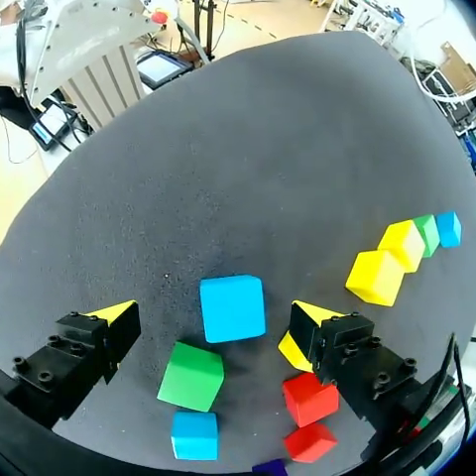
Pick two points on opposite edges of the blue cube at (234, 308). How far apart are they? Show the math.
True span ≈ 2.9 cm
Edge pixels: (201, 312), (264, 305)
Span in the image = √((264 − 201)² + (312 − 305)²) = 63 px
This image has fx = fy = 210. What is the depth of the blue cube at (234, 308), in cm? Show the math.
Depth = focal length × true span / span in the image = 210 × 2.9 / 63 = 9.7 cm
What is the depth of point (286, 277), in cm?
12.8
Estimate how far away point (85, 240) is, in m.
0.122
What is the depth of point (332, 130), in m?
0.151
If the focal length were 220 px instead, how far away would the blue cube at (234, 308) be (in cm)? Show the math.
Depth = focal length × true span / span in the image = 220 × 2.9 / 63 = 10.1 cm
